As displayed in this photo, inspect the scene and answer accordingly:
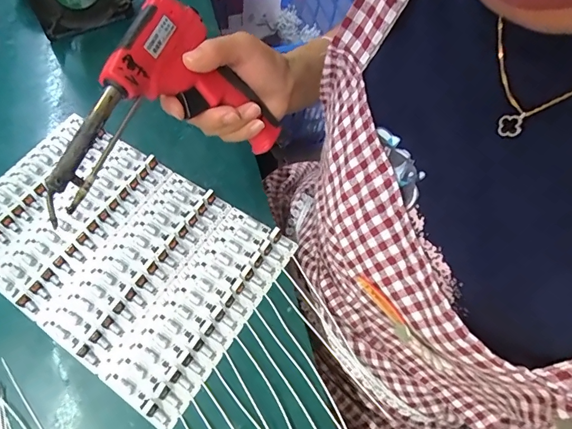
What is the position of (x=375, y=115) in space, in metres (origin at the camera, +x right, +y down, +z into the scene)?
(0.053, -0.061, 0.271)

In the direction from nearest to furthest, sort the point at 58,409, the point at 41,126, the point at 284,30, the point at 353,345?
the point at 58,409 → the point at 353,345 → the point at 41,126 → the point at 284,30

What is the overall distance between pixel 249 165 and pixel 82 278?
0.20 metres

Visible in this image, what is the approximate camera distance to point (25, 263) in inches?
13.74

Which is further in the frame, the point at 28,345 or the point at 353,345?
the point at 353,345

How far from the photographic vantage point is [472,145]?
0.22 meters

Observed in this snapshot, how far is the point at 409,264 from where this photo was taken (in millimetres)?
255

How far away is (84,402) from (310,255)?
246mm

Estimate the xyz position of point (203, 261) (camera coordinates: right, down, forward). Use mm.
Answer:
(-77, 44, 372)

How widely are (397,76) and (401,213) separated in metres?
0.08

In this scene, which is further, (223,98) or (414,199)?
(223,98)

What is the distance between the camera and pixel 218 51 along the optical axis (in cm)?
31.1

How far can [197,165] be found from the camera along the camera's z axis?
0.42 metres

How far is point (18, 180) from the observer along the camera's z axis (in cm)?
39.3

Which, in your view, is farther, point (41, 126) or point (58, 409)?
point (41, 126)

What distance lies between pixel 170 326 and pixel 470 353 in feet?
0.73

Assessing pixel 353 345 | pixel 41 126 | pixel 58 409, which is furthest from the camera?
pixel 41 126

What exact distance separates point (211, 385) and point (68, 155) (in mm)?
207

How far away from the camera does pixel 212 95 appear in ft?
1.07

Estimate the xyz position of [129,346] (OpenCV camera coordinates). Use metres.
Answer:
(-0.133, 0.112, 0.328)

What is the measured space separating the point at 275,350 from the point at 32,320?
21.3 cm

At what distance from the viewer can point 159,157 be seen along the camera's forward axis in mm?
421

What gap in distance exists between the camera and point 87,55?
1.693ft
